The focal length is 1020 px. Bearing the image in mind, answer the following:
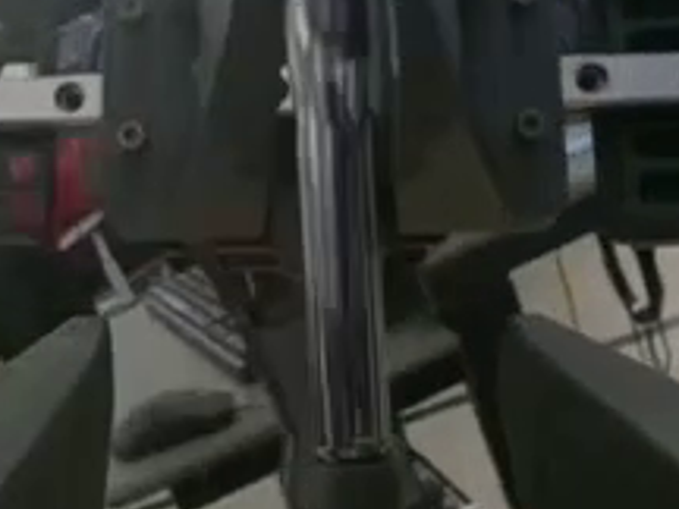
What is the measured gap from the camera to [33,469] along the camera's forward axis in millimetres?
76

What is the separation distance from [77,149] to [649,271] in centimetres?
139.3

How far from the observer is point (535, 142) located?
17.4cm

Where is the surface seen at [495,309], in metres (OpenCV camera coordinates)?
(0.142, 0.050, 0.997)

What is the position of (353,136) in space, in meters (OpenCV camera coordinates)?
(0.001, -0.014, 0.125)

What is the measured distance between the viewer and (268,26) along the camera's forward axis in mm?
139

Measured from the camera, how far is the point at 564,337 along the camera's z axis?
10.2cm

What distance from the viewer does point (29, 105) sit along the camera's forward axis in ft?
0.630

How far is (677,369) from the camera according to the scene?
282.9 centimetres

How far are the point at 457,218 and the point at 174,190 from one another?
0.048m

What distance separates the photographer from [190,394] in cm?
95.3

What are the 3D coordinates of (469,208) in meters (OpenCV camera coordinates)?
(0.021, -0.008, 0.170)

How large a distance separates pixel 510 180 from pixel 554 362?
0.077 meters

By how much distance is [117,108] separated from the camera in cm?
17.8

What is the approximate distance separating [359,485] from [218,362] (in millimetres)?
957

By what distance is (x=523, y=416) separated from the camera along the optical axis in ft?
0.344
